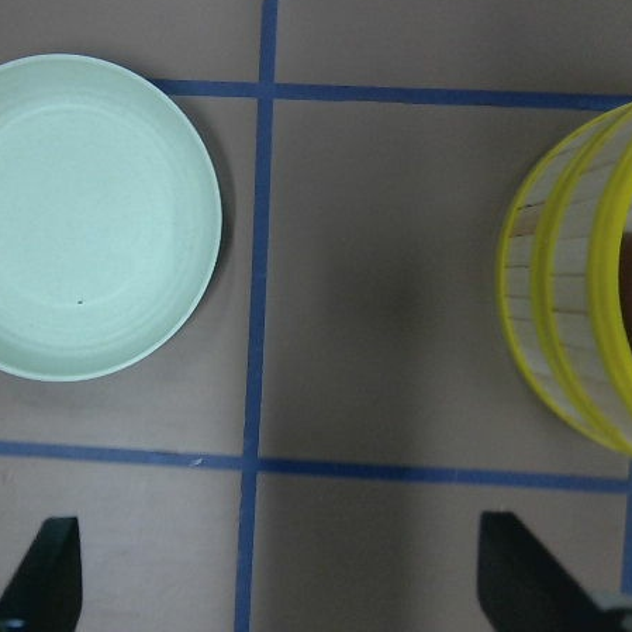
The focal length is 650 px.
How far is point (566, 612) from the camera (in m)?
0.111
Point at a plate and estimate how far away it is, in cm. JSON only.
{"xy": [59, 203], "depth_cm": 41.9}
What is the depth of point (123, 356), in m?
0.405
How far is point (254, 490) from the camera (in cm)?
42.1
